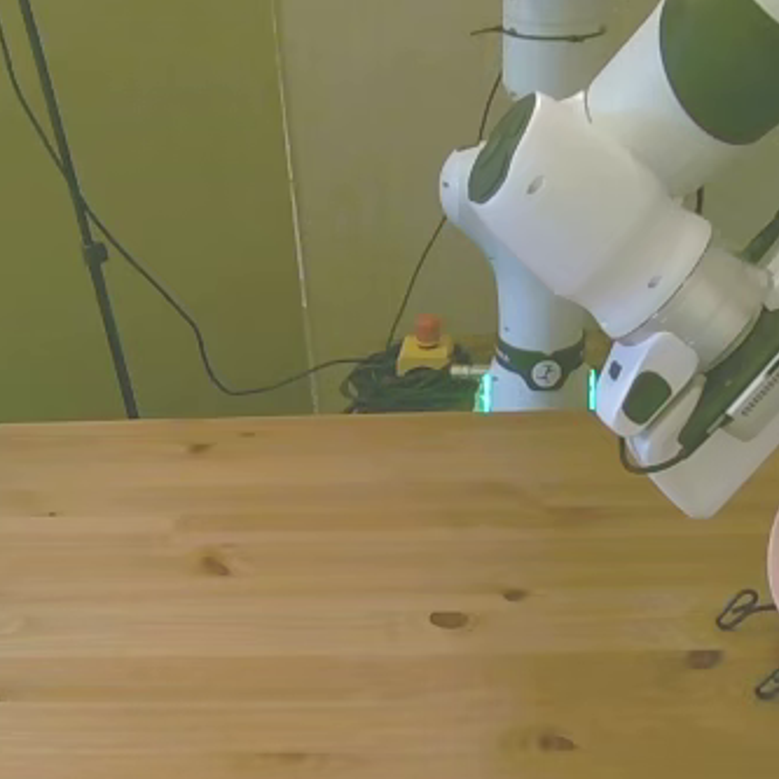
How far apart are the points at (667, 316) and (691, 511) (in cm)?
13.2
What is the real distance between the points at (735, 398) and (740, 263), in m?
0.084
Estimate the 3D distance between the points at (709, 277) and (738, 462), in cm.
12.3
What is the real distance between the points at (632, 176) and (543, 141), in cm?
5.4
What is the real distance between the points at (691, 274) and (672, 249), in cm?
1.8
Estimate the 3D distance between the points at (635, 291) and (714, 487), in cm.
14.2
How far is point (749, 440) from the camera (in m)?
0.574
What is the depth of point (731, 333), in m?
0.527
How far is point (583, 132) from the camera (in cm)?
51.3
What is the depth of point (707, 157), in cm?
53.9
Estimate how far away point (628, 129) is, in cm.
54.2
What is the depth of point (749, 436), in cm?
57.3
